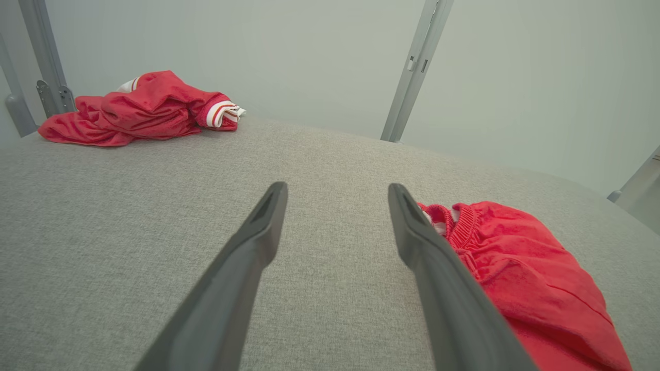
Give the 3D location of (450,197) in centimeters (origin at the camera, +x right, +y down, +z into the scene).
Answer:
(16.9, 2.7, 34.9)

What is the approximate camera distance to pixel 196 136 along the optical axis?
1.162ft

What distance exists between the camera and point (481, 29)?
2.219ft

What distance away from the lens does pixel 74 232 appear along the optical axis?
19.9 cm

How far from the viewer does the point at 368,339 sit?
18.3 cm

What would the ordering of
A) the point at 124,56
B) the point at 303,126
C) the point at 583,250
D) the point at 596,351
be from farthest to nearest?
the point at 124,56 → the point at 303,126 → the point at 583,250 → the point at 596,351

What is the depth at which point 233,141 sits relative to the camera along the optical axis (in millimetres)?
361

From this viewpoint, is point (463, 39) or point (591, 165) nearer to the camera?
point (463, 39)

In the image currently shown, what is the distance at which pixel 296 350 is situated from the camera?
0.169 m

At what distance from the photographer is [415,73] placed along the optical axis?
2.426ft

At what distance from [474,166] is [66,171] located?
600mm

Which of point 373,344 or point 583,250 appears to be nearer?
point 373,344

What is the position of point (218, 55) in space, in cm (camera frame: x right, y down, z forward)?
(-30.5, -33.8, 69.1)

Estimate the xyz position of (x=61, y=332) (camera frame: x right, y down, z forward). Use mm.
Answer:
(-169, 98, 147)

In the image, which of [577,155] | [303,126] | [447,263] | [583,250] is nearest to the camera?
[447,263]

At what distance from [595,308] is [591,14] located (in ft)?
2.927

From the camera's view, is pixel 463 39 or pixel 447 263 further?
pixel 463 39

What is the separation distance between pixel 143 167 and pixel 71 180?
63mm

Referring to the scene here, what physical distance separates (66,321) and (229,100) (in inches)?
12.98

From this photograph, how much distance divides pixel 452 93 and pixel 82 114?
0.857 m

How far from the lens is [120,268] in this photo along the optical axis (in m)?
0.185

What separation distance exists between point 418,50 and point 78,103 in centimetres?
74.6

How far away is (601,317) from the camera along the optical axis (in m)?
0.182
